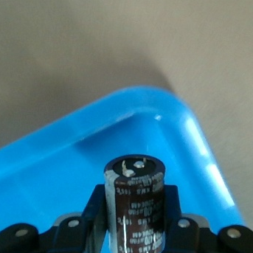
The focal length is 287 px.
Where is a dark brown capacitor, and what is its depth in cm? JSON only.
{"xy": [133, 219], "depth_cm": 13.0}
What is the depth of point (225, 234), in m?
0.11
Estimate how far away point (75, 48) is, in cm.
17.9
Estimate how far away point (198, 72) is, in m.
0.19
